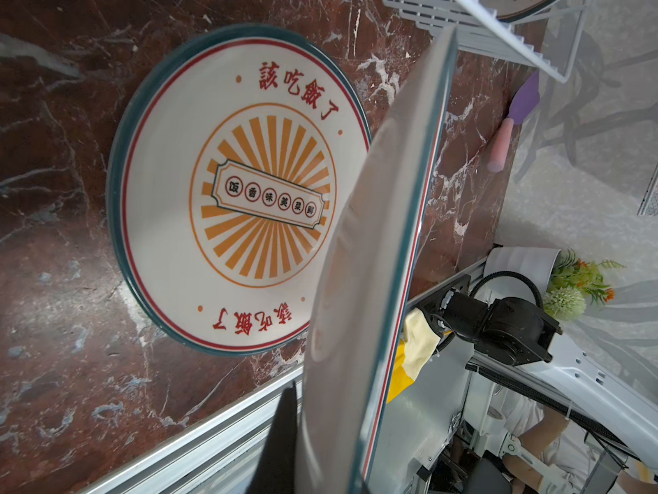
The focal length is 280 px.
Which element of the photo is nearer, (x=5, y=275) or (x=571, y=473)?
(x=5, y=275)

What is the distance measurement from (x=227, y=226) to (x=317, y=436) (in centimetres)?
14.3

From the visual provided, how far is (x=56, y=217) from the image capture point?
0.13m

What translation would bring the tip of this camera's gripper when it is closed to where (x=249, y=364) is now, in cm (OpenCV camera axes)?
(-6.4, 4.7, 14.9)

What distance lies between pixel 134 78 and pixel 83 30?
24 mm

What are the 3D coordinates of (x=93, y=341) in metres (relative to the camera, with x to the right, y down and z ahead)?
(-0.138, 0.052, 0.152)

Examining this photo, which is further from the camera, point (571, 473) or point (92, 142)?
point (571, 473)

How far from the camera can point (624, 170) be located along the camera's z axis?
1.877 ft

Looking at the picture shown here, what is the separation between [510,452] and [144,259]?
60.41 inches

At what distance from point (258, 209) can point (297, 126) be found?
6.4 centimetres

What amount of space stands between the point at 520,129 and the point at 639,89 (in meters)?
0.18

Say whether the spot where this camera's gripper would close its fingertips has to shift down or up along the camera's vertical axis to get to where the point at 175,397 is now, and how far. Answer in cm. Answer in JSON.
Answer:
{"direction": "down", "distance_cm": 5.4}

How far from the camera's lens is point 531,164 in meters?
0.67

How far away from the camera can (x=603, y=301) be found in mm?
592

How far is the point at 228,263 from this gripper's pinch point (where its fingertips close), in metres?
0.12

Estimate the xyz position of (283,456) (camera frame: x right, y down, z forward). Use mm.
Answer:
(-11, 47, 65)

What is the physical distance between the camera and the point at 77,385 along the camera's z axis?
0.500 feet

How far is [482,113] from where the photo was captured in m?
0.45

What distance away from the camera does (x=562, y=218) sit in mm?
647

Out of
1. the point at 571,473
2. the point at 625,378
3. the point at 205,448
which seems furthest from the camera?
the point at 571,473

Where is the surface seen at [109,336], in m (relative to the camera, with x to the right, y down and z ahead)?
(-0.133, 0.050, 0.157)

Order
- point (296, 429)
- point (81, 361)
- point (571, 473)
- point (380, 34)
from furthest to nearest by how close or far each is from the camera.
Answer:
point (571, 473) → point (380, 34) → point (81, 361) → point (296, 429)

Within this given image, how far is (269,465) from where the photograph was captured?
6.3 cm

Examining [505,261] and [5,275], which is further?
[505,261]

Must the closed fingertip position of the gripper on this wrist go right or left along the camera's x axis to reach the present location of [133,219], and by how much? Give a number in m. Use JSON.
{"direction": "left", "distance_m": 0.090}

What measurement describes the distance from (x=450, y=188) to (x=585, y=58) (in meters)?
0.43

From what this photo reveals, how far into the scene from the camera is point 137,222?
13.3 centimetres
